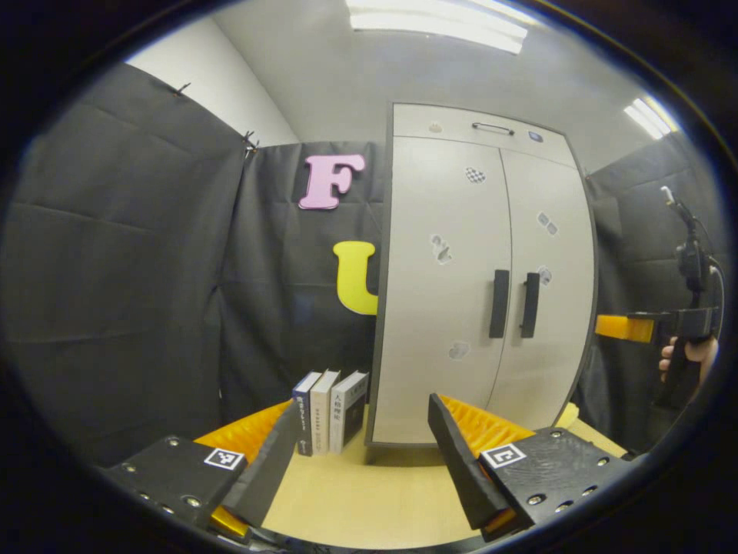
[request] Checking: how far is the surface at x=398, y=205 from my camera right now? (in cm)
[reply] 50.9
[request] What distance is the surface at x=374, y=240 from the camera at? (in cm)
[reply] 104.2
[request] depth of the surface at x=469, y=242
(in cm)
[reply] 48.9
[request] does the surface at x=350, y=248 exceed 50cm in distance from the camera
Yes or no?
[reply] Yes
